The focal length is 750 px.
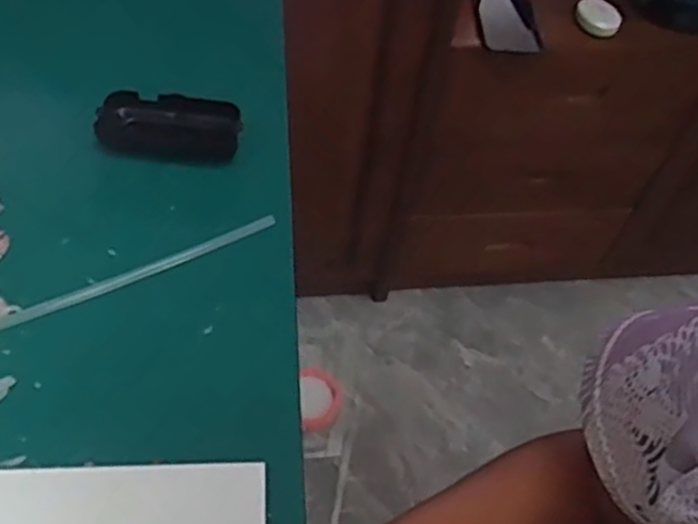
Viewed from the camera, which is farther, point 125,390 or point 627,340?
point 125,390

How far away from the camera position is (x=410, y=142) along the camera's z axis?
44.42 inches

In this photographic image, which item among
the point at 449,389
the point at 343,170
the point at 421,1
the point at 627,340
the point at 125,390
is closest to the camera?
the point at 627,340

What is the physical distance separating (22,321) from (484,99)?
2.438 feet

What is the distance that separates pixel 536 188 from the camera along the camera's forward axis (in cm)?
123.8

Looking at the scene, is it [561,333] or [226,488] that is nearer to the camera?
[226,488]

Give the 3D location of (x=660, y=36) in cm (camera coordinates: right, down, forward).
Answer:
(42.2, -30.5, 102.4)

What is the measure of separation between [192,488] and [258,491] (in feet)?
0.125

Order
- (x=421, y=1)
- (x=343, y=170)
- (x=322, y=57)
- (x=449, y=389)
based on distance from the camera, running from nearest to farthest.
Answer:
(x=421, y=1) < (x=322, y=57) < (x=343, y=170) < (x=449, y=389)

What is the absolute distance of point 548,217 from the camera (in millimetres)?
1305

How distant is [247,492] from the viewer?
0.439 m

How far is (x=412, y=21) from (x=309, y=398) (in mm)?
650

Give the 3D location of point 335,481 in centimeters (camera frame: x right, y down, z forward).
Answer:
(-2.3, 35.7, 121.6)

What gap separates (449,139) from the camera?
1.125m

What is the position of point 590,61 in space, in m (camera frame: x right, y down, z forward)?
(0.329, -0.273, 1.026)

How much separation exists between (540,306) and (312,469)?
1.833 feet

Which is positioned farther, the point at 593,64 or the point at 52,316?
the point at 593,64

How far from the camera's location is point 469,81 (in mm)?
1022

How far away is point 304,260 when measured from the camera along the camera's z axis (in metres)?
1.353

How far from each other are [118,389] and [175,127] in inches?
8.93

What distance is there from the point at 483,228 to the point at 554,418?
1.190ft

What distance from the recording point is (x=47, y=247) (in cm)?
54.3

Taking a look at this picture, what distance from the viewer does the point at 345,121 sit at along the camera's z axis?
1094mm
